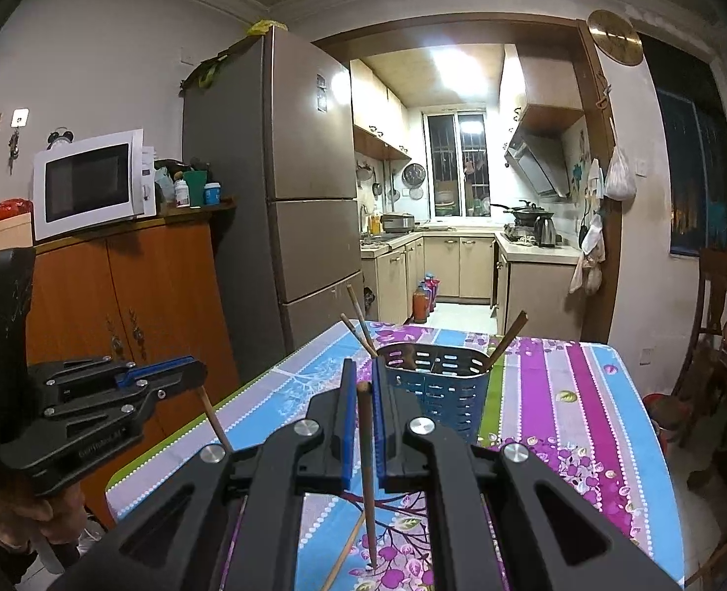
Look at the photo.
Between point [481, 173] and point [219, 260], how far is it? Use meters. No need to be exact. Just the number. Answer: 3.22
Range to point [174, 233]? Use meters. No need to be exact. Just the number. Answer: 0.83
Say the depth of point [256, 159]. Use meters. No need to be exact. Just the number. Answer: 0.93
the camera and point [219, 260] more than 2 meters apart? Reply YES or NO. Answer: NO
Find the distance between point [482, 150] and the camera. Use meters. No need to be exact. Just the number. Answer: 3.16
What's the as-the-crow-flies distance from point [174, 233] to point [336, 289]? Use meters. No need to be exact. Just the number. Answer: 0.71
